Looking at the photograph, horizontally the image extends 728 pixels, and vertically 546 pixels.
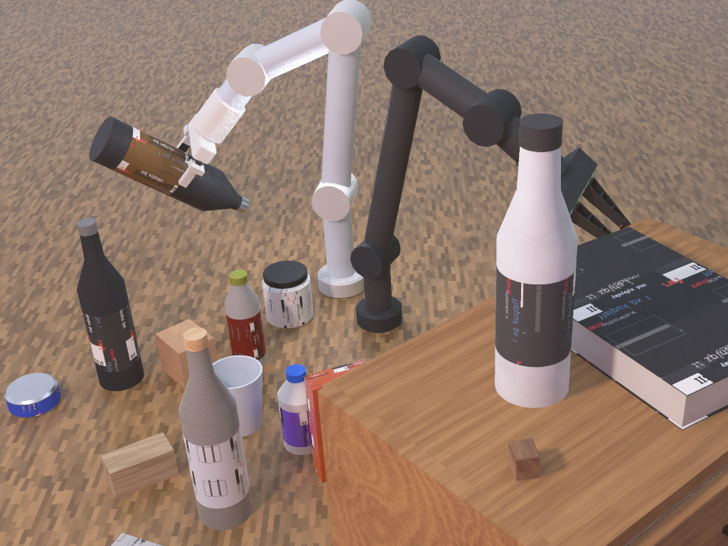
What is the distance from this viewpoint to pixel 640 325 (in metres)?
0.803

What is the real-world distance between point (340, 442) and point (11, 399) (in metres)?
0.942

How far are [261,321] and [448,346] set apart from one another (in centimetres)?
82.7

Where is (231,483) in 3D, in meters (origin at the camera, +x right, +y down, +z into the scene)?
(-0.179, 0.284, 1.303)

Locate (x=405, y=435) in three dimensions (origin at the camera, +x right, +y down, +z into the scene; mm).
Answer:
(32, 126, 751)

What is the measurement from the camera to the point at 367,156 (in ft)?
7.936

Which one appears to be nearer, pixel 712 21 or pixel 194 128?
pixel 194 128

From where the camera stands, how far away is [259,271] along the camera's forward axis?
1950 millimetres

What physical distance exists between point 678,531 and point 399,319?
1.076 metres

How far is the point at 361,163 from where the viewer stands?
2387 millimetres

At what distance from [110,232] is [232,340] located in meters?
0.635

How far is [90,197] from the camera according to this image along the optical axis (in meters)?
2.303

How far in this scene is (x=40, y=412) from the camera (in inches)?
62.05

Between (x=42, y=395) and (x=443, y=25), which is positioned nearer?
(x=42, y=395)

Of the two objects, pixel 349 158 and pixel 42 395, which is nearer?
pixel 42 395

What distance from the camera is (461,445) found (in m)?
0.737

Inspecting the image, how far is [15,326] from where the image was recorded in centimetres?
182.5
